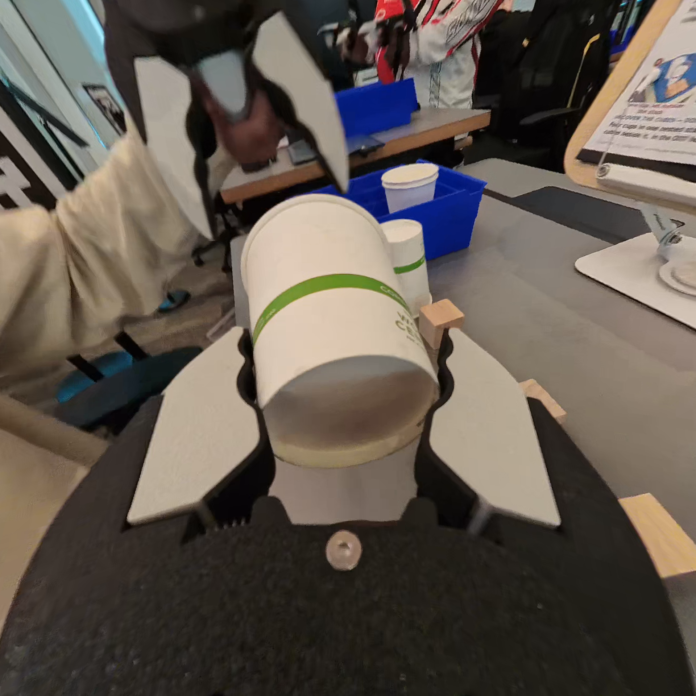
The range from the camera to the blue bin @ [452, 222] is 45.6 centimeters.
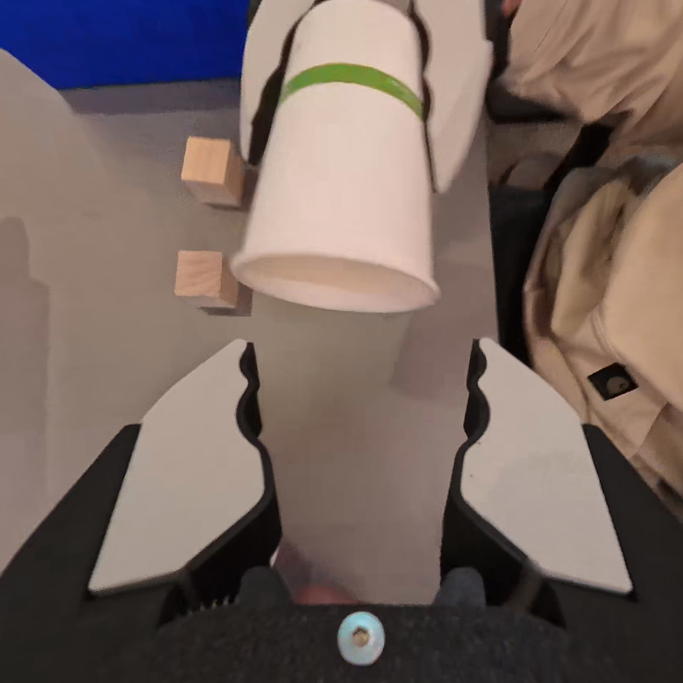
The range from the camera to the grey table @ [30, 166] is 42.0 centimeters.
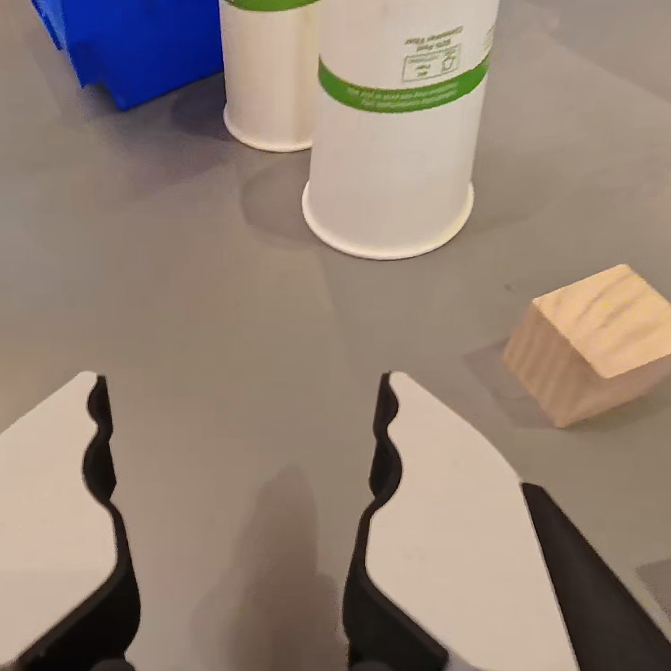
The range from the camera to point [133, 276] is 26.2 centimeters.
